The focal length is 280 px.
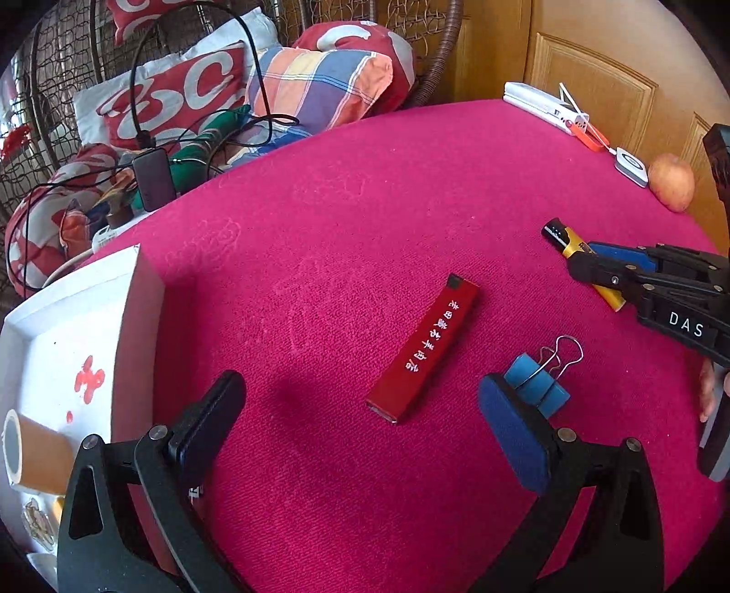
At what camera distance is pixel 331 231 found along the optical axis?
0.583 feet

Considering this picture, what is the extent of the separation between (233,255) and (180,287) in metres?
0.04

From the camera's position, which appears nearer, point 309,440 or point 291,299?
point 309,440

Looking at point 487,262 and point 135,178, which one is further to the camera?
point 135,178

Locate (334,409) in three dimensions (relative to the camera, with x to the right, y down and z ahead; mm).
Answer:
(-12, 48, 115)

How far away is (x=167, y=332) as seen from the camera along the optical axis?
0.457ft

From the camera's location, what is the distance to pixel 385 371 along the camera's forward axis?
11.3cm

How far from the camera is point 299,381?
123 mm

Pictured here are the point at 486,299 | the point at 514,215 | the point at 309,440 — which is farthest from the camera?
the point at 514,215

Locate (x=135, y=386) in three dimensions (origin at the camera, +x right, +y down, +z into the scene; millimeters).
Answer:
(-111, 43, 99)

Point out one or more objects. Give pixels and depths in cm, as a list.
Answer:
- red case [424,353]: 11.6 cm
- white tray [136,292]: 11.6 cm

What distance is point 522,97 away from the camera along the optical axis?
0.32 m

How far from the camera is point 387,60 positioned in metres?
0.23

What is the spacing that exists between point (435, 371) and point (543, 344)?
0.06 m

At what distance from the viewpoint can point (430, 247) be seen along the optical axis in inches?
6.51

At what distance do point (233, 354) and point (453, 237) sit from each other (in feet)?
0.48

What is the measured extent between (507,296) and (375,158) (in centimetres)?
16.6

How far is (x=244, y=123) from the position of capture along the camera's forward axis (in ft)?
1.34
